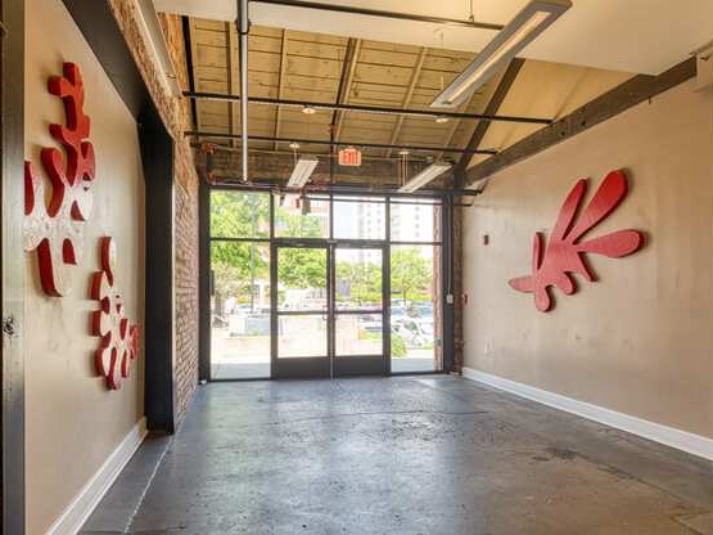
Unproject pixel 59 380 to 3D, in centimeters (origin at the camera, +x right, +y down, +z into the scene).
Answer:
(-159, 60, 258)

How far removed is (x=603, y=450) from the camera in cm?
448

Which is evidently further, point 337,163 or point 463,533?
point 337,163

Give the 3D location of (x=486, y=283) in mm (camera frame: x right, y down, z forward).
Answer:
(2093, 260, 8063)

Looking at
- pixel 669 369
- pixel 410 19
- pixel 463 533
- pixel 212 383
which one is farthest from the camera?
pixel 212 383

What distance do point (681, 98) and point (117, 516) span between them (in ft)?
18.4

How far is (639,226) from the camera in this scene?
5.02 m

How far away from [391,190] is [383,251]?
3.48 feet

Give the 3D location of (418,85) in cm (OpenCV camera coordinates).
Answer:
(88, -262, 713)

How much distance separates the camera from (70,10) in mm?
2637

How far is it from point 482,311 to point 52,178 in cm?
690

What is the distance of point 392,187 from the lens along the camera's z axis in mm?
8718

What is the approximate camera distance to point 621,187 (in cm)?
517

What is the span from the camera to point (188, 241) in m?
6.23

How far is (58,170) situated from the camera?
240 cm

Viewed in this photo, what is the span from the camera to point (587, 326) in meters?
5.72

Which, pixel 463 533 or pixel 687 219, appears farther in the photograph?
pixel 687 219

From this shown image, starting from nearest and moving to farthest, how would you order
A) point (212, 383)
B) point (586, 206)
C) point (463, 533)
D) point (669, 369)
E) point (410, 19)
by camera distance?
point (463, 533) < point (410, 19) < point (669, 369) < point (586, 206) < point (212, 383)

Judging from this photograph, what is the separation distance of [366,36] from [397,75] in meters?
2.80

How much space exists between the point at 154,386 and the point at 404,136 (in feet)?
18.3

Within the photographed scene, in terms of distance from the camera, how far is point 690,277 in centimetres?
448

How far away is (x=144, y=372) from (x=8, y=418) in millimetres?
3218

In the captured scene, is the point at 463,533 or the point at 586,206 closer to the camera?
the point at 463,533
